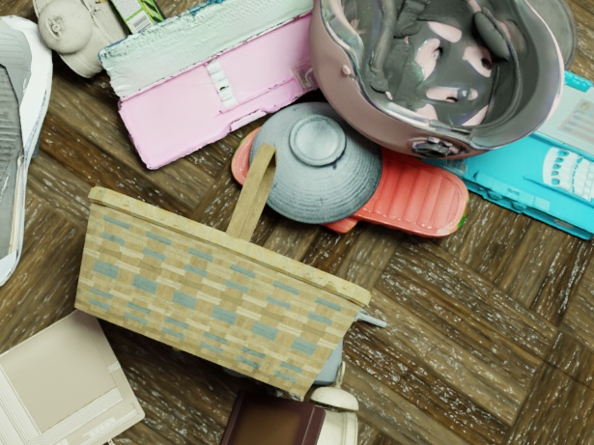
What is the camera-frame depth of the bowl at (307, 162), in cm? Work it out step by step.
Edge pixels: (248, 159), (382, 159)
Actual size parallel to the image plane ≈ 13.4 cm
Size in pixels = 382 − 248 = 134 px
Focal length ≈ 890 px
Distance from the camera = focal length × actual size ÷ size in pixels = 890 × 13.4 ÷ 134 = 89.0 cm
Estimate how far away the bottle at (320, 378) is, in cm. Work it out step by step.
Edge pixels: (224, 372), (343, 344)
Actual size parallel to the image plane ≈ 11.9 cm
Size in pixels = √((343 − 224)² + (372 − 344)²) = 122 px
Distance from the camera = focal length × actual size ÷ size in pixels = 890 × 11.9 ÷ 122 = 86.8 cm
